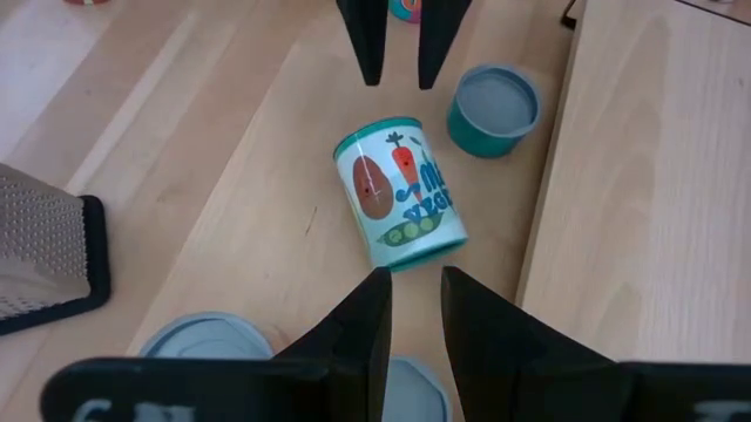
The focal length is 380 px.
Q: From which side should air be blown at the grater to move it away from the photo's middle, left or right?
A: Right.
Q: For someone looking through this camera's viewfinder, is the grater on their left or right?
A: Left.
